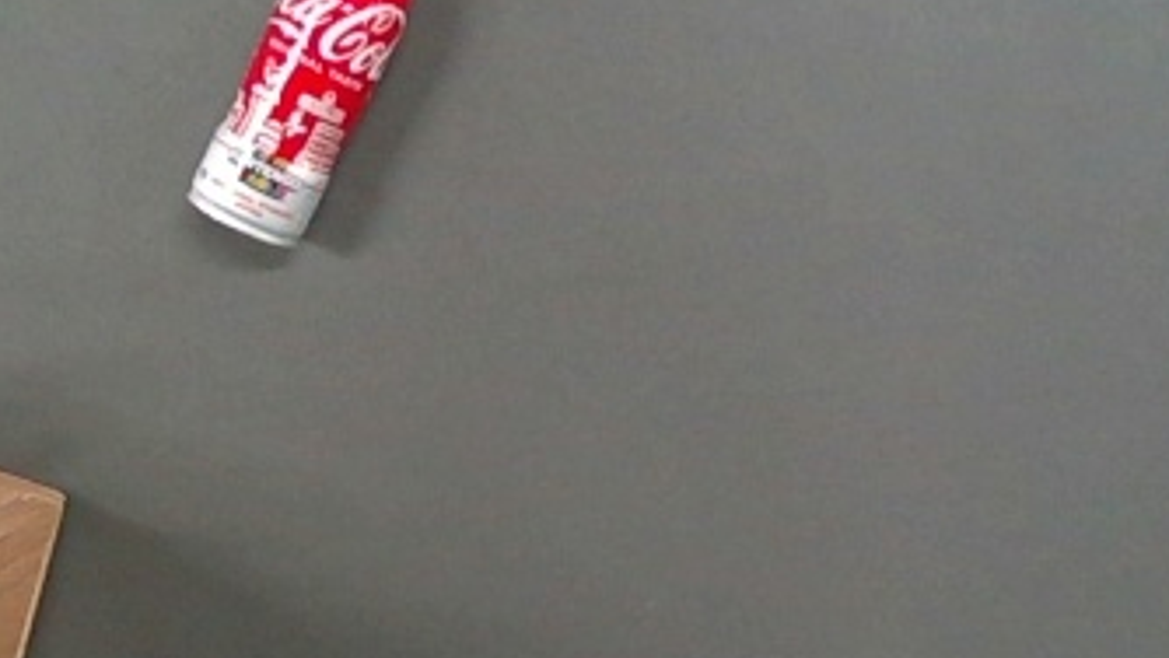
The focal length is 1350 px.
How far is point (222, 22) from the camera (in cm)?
60.4
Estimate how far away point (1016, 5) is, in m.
0.59
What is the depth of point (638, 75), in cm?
60.4
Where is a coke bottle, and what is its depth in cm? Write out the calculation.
Position in the image: (341, 15)
Edges: (276, 1), (386, 56)
Apparent size = sqrt((386 - 276)^2 + (56 - 1)^2) = 123 px
True size ≈ 5.0 cm
Depth = focal length * true size / apparent size = 1350 * 5.0 / 123 = 54.9 cm
